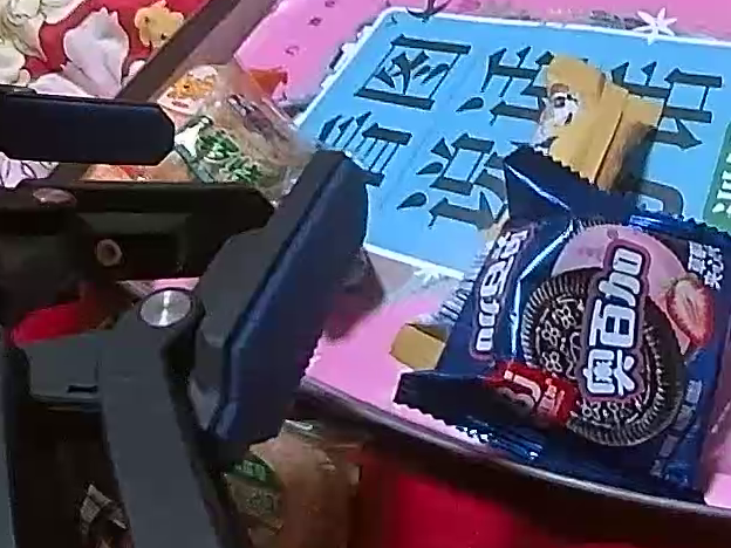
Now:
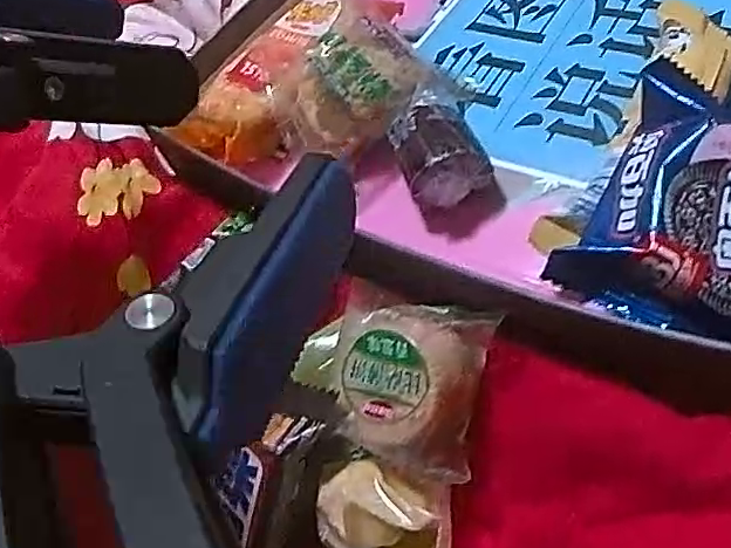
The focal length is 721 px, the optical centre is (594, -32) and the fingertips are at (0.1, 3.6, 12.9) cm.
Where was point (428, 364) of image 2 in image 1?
[286, 489]
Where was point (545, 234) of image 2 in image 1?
[409, 346]
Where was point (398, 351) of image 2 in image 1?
[258, 473]
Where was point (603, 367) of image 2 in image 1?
[483, 488]
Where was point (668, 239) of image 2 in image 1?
[525, 366]
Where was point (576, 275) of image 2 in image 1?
[432, 401]
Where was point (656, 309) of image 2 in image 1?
[524, 437]
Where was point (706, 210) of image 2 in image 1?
[574, 328]
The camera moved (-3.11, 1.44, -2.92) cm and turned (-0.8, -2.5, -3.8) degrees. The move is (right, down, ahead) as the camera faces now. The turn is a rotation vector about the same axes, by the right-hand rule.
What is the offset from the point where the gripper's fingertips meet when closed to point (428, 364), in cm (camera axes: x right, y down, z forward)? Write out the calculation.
Same point in image 1: (286, 489)
Lens distortion: too large to triangulate
Depth by eye ~ 15.4 cm
Right of the camera ~ -4.1 cm
Down from the camera ~ 9.7 cm
Offset = (right, down, depth) - fingertips = (-4.1, 9.7, 15.4) - (0.1, 3.6, 12.9) = (-4.2, 6.1, 2.5) cm
Is that point where the fingertips would close? no
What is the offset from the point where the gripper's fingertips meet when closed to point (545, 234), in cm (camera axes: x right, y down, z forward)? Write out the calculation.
Same point in image 1: (409, 346)
Lens distortion: too large to triangulate
Depth by eye ~ 18.8 cm
Right of the camera ~ -1.4 cm
Down from the camera ~ 7.3 cm
Offset = (right, down, depth) - fingertips = (-1.4, 7.3, 18.8) - (0.1, 3.6, 12.9) = (-1.5, 3.7, 5.9) cm
Is that point where the fingertips would close? no
